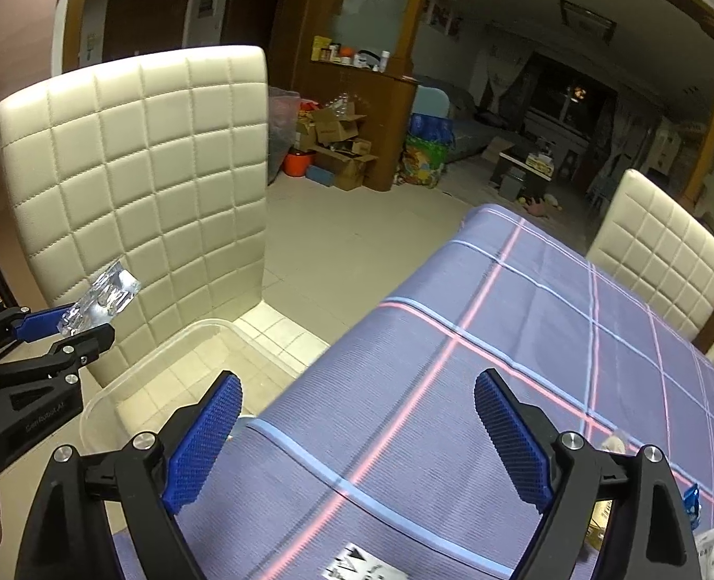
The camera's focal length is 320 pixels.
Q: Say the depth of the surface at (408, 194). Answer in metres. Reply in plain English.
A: The z-distance from the camera to the surface at (408, 194) is 2.390 m.
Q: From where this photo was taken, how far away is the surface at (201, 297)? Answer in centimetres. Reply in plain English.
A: The surface at (201, 297) has a depth from the camera of 50.6 cm.
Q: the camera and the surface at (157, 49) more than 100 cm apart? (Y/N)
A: Y.
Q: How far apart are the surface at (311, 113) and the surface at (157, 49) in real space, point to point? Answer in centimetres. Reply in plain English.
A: The surface at (311, 113) and the surface at (157, 49) are 235.1 cm apart.
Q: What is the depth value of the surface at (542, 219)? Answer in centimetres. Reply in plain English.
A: The estimated depth of the surface at (542, 219) from the camera is 275.4 cm.
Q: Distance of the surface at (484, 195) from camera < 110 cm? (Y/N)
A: N.
